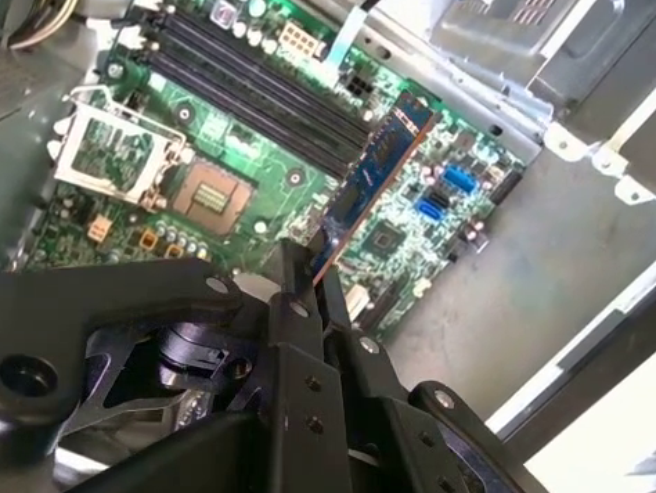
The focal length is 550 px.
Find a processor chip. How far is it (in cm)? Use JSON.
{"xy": [213, 197], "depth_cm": 34.2}
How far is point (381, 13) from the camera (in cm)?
30.3
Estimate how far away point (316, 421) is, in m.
0.08
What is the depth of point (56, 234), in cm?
35.4
